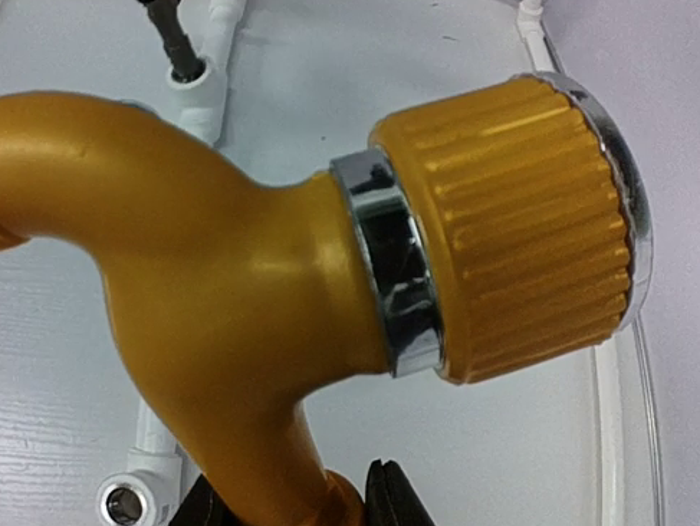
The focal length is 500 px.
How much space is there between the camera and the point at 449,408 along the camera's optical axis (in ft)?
1.27

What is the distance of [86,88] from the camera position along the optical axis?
35.9 cm

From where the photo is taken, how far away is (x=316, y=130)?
432 mm

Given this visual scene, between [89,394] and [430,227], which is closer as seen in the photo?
[430,227]

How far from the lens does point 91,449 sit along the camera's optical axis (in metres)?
0.28

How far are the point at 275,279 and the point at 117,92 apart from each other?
1.290 feet

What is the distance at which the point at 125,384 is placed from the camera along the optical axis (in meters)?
0.30

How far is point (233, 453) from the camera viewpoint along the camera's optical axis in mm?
63

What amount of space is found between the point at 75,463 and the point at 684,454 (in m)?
0.60

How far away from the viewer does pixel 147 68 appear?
1.274 feet

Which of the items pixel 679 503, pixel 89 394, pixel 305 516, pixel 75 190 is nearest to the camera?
pixel 75 190

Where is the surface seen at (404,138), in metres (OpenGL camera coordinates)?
(0.006, 0.014, -0.055)

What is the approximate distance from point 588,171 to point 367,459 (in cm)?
33.2

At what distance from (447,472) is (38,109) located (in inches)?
15.19

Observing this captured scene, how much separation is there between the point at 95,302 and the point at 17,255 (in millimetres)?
69

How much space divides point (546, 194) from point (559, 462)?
44.3 cm

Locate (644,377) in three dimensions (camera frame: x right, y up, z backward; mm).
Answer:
(351, -137, -510)

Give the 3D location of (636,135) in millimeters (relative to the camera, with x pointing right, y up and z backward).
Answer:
(381, 160, -567)

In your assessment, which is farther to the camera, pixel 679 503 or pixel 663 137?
pixel 663 137

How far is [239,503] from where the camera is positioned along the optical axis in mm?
69

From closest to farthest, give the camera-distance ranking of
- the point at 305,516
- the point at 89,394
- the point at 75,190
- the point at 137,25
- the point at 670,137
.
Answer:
the point at 75,190
the point at 305,516
the point at 89,394
the point at 137,25
the point at 670,137

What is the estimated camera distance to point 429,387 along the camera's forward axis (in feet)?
1.27

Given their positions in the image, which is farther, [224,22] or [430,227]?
[224,22]
